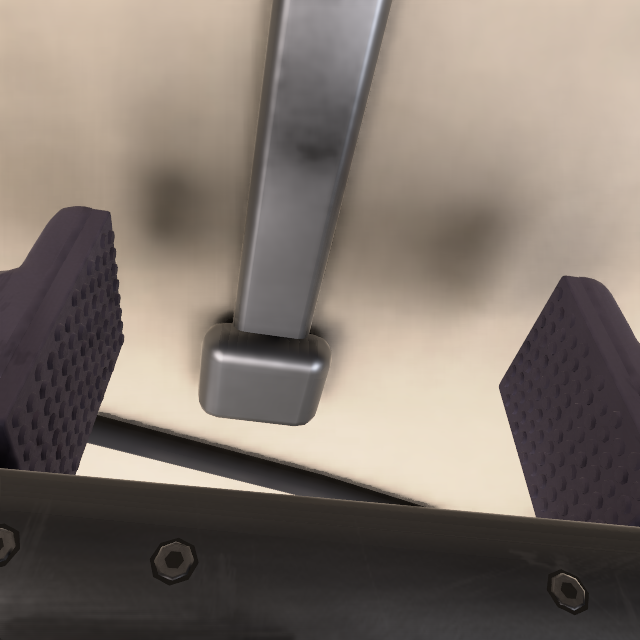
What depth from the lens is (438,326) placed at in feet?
0.553

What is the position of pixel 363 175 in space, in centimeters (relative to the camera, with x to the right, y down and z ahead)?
(1.0, -3.4, 13.5)

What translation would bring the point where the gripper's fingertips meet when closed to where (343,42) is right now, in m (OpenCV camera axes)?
(0.002, -0.050, -0.023)

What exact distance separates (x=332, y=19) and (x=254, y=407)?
108 millimetres

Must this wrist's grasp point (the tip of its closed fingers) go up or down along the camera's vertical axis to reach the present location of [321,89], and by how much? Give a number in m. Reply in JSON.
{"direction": "up", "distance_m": 0.043}

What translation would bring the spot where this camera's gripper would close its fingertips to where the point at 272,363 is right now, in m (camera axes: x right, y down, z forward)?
(-0.016, 0.015, 0.029)

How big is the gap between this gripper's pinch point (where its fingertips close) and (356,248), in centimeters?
2.5

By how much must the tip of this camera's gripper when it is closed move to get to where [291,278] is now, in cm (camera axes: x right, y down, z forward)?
(-1.0, -0.8, 1.6)

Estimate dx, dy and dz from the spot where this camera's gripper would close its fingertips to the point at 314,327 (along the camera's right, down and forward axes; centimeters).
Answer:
(-0.4, 0.5, 3.8)

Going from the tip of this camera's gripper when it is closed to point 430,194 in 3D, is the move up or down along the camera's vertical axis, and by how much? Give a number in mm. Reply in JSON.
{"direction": "up", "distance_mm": 28}

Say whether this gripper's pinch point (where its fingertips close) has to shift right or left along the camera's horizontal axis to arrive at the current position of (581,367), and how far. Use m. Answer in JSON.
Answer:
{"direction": "right", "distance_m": 0.049}

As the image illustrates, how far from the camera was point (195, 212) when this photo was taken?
142 millimetres

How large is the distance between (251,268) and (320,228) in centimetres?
2.1

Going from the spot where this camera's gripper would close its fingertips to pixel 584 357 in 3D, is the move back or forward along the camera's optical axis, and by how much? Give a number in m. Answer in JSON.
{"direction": "back", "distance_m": 0.020}

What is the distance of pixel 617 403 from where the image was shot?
100 mm

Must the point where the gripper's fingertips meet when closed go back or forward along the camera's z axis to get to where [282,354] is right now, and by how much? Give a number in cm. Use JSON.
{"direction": "forward", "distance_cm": 2.8}

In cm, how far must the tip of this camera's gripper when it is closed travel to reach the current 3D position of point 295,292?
2.2

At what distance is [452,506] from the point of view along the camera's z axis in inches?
9.45

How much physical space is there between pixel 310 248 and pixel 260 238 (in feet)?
0.041

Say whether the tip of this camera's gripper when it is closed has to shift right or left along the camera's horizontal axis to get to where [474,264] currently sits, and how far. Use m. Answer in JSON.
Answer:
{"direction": "right", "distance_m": 0.039}
